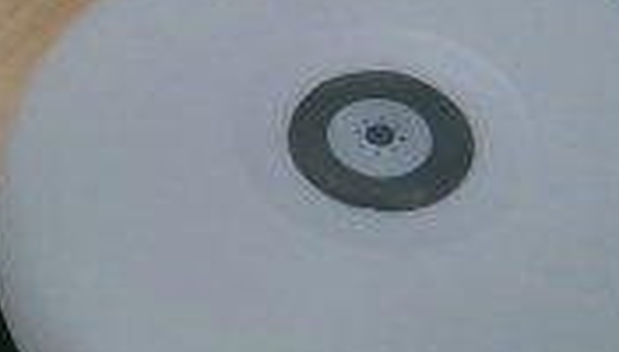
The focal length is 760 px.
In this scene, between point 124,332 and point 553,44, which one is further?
point 553,44

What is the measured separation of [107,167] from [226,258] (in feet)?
0.047

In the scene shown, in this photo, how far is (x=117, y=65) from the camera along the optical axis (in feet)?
0.242

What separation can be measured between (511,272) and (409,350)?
0.011 metres

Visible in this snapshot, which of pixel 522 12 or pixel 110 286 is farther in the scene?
pixel 522 12

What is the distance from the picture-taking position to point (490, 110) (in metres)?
0.072

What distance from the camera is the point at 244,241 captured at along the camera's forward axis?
6.2 centimetres

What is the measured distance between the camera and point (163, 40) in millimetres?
76

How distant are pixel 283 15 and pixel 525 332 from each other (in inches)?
1.56

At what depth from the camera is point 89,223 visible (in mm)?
63

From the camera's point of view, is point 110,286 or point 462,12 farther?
point 462,12

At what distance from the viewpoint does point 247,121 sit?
7.0 centimetres

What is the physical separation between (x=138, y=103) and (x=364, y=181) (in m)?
0.022

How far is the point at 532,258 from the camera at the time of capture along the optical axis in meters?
0.062

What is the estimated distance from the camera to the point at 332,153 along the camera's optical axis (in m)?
0.068

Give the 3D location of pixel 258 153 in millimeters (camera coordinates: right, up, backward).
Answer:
(-5, 2, -67)

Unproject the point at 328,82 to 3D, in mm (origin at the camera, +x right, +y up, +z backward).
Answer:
(2, 9, -73)

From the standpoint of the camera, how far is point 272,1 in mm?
80

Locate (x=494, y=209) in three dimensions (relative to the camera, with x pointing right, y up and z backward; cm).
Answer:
(1.6, -0.3, -6.5)

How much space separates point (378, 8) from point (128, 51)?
26 millimetres

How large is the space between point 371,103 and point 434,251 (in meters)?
0.016
